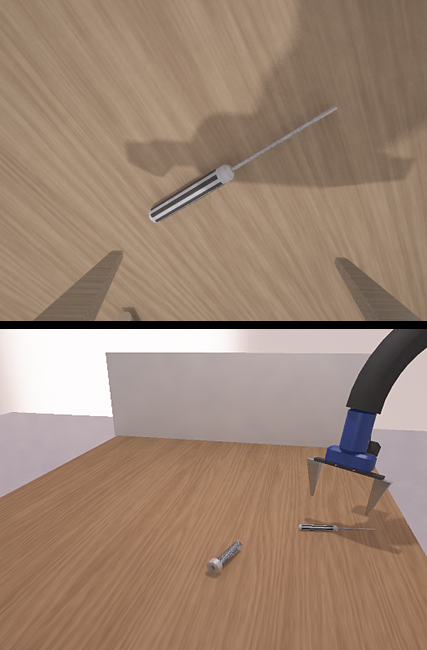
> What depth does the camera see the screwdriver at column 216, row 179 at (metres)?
~0.159 meters
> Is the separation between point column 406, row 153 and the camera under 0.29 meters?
yes
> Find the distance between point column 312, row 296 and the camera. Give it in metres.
~0.233 meters
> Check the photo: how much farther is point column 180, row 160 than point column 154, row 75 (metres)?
~0.027 meters
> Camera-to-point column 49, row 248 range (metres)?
~0.223 meters
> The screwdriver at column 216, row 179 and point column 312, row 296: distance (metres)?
~0.173 meters
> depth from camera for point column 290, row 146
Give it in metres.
~0.157 meters
